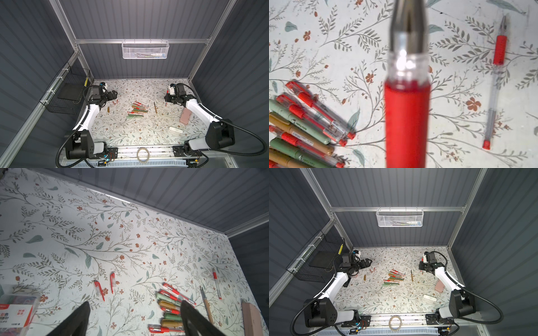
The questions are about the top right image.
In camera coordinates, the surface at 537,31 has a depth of 8.1 inches.
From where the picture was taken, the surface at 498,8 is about 8.8 inches away.
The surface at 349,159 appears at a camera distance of 10.9 inches.
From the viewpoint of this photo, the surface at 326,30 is 12.5 inches away.
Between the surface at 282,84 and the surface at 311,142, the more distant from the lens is the surface at 282,84.
